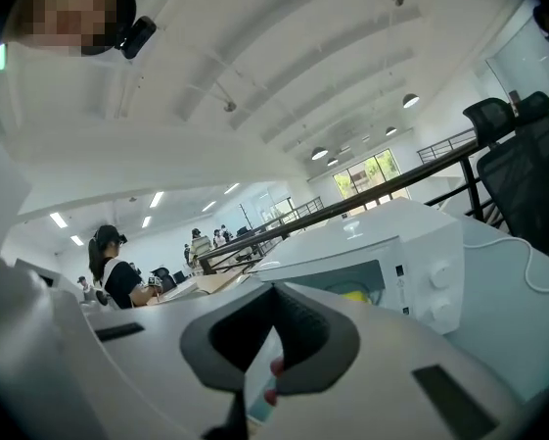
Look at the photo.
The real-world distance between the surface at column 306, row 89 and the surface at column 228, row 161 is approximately 9 ft.
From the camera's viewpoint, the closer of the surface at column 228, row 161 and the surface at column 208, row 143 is the surface at column 208, row 143.
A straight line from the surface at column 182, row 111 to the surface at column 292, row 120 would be 10 ft long.
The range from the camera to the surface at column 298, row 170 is 20 ft.
